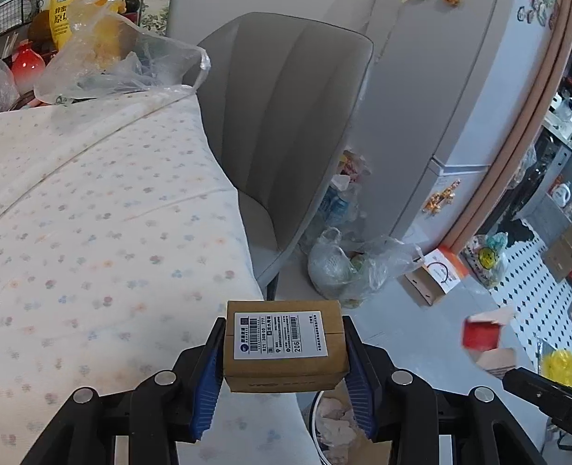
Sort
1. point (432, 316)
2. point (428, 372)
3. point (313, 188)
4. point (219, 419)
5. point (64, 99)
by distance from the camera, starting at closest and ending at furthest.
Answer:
point (219, 419) → point (64, 99) → point (313, 188) → point (428, 372) → point (432, 316)

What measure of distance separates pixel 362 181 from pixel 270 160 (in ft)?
1.962

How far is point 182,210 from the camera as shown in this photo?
0.234m

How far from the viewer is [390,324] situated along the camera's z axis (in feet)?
3.439

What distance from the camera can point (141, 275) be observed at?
7.14 inches

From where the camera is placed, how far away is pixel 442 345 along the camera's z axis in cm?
101.6

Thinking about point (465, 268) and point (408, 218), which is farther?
point (465, 268)

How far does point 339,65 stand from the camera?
0.478 meters

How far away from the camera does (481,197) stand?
1063 millimetres

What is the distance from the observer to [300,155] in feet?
1.846

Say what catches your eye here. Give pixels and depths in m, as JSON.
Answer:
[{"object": "waste bin", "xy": [331, 425], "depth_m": 0.567}, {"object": "floral-clothed tabletop", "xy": [63, 252], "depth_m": 0.178}]

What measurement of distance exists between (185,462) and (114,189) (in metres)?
0.237

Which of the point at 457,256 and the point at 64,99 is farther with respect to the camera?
the point at 457,256

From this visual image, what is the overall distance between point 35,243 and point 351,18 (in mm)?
1149

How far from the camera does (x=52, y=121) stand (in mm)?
308

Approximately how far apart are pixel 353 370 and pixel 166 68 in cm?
48.9

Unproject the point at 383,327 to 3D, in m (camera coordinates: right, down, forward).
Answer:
(0.385, 0.367, 1.032)

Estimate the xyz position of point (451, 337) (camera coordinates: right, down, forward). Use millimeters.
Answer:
(734, 449, 1046)
